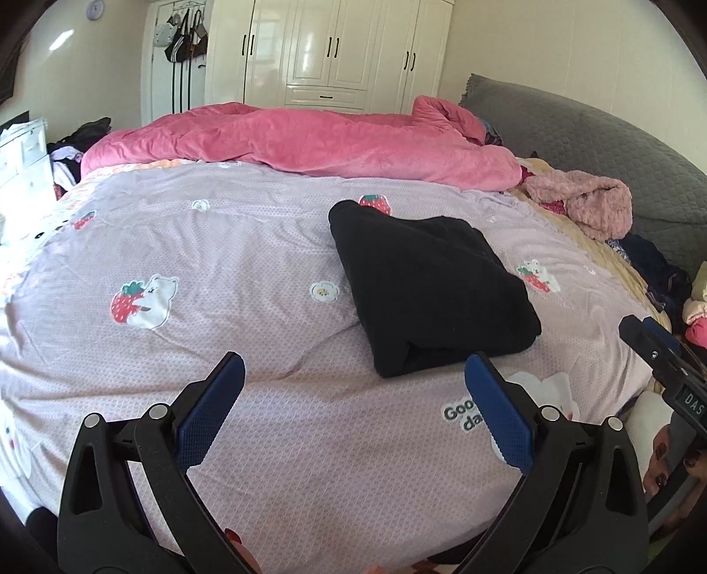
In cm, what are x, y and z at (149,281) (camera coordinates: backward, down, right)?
(-26.6, 0.0, -25.0)

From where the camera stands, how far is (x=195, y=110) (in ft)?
3.644

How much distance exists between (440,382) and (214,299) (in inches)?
9.59

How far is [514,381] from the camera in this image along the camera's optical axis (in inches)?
8.68

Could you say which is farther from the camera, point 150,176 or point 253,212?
point 150,176

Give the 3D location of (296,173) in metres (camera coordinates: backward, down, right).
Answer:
(-0.556, -0.236, -0.124)

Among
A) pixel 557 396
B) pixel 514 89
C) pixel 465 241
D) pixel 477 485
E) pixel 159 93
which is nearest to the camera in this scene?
pixel 477 485

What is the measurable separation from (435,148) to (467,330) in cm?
53.0

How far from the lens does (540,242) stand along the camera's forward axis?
491mm

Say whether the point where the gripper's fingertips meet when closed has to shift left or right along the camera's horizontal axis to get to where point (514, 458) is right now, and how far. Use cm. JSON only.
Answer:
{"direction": "right", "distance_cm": 4.9}

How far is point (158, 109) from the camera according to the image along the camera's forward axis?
6.952ft

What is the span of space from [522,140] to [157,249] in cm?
185.2

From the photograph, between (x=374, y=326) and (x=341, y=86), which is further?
(x=341, y=86)

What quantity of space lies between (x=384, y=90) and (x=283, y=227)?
8.836 ft

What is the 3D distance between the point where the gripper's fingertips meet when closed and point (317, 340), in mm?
130

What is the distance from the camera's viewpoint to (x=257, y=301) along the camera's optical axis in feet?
0.931

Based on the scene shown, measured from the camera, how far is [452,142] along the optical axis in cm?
83.1

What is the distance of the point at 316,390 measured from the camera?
0.663 ft

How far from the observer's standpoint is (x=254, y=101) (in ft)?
6.750

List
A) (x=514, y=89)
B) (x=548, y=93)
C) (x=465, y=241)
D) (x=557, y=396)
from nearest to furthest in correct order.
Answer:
(x=557, y=396)
(x=465, y=241)
(x=548, y=93)
(x=514, y=89)

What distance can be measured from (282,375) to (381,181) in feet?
1.570

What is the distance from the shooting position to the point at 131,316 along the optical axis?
0.723 feet

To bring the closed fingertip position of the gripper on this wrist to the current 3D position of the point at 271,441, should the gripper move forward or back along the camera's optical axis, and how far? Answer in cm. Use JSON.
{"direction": "forward", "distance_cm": 3.7}

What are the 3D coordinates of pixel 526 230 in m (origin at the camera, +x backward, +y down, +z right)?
(-0.510, -0.114, 0.385)

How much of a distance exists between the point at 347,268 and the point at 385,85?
2797mm

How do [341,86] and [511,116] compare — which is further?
[341,86]

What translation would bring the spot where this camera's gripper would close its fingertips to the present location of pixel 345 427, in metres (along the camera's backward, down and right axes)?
(-0.054, 0.076, -0.006)
